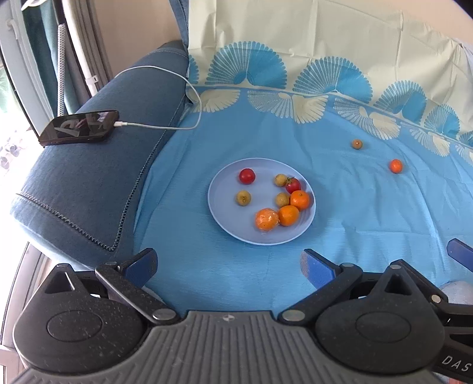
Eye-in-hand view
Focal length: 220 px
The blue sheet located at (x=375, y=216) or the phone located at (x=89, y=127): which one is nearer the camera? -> The phone
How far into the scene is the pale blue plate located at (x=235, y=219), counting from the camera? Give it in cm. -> About 38 centimetres
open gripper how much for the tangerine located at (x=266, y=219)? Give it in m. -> About 0.04 metres
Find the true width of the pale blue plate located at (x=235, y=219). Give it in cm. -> About 19 centimetres
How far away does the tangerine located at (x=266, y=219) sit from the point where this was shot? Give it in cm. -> About 35 centimetres
